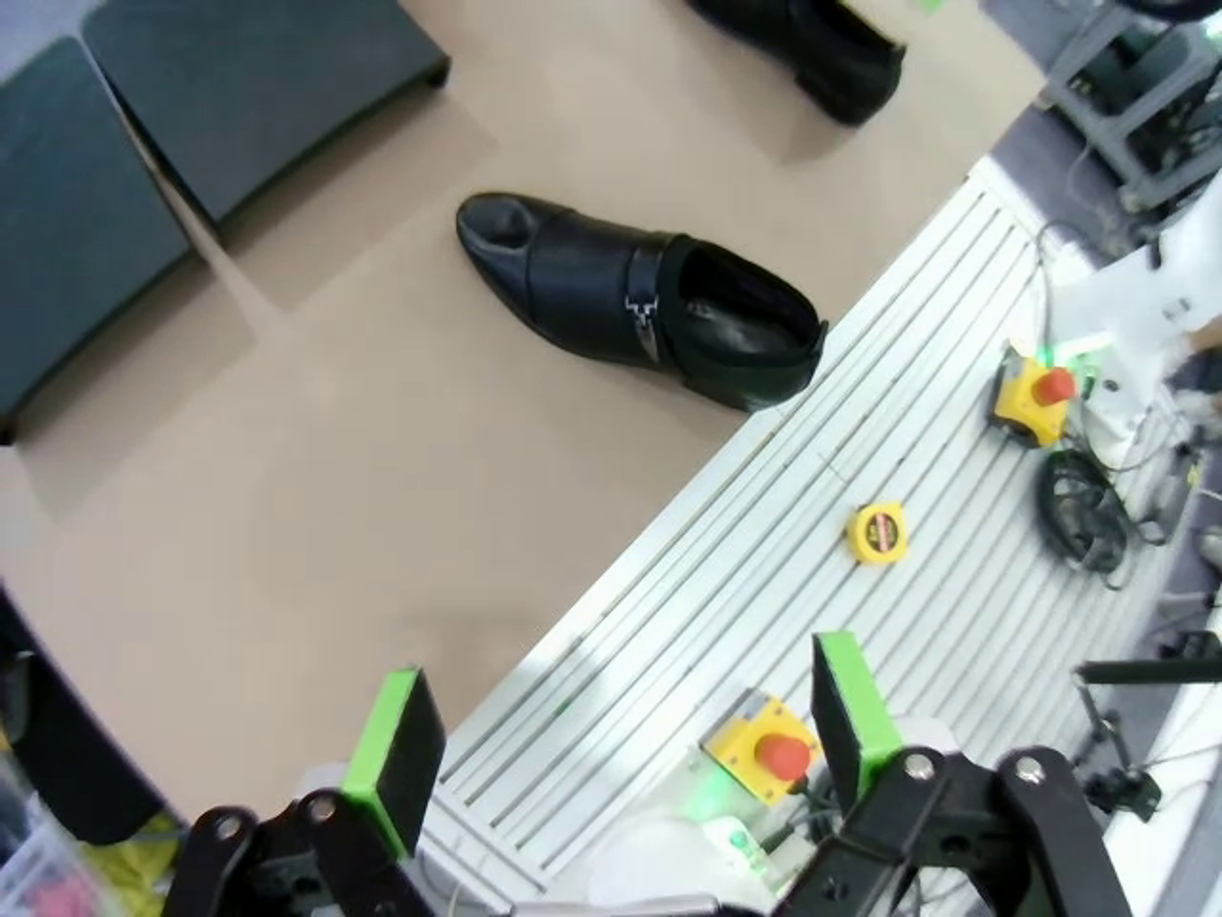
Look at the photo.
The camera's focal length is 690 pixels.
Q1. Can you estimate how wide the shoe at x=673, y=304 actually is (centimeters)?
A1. Roughly 9.2 cm.

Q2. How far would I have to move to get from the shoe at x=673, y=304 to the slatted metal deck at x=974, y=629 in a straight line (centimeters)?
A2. Roughly 51.9 cm.

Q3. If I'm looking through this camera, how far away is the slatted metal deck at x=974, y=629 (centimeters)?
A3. Roughly 67.7 cm.

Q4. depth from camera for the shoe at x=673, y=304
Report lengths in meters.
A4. Roughly 0.425 m.

